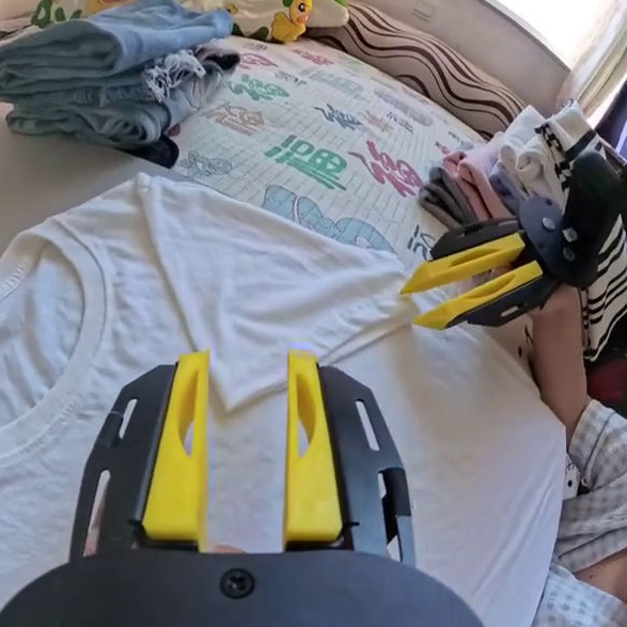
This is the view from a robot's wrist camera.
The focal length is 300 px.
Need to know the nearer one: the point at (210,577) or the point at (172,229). the point at (210,577)
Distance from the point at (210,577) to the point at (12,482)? ~7.5 in
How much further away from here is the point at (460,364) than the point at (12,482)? ~8.0 in
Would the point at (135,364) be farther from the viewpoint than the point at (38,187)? no
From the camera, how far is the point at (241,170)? ~13.0 in
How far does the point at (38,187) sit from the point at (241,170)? ~9.2 in
